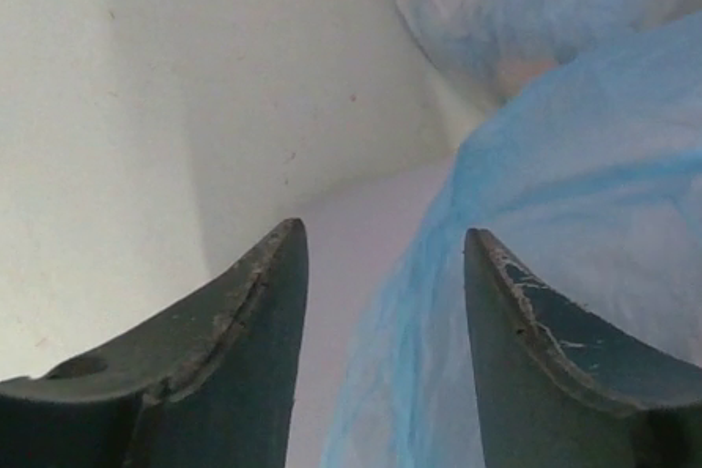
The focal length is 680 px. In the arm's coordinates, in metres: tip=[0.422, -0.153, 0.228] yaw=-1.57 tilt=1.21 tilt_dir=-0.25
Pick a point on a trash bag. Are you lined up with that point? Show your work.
Trash bag: at (665, 158)
Spot straight below the gripper: (130, 293)
Gap right in the image ≈ 0.043 m
Gap up in the image ≈ 0.015 m
Image right, in the arm's axes = (cos(yaw), sin(yaw)) = (cos(-1.57), sin(-1.57)) = (0.001, -1.000)
Image up, in the arm's axes = (-sin(yaw), cos(yaw)) = (1.000, 0.001)
Move = gap right × image right + gap up × image up = 0.043 × (0.001, -1.000) + 0.015 × (1.000, 0.001) = (0.015, -0.043) m
Target = tip + move = (0.422, -0.153) + (0.015, -0.043) = (0.437, -0.196) m
Length of the move = √(0.015² + (-0.043)²) = 0.046 m
Lined up (within 0.02 m)? 0.046 ≥ 0.02, so no
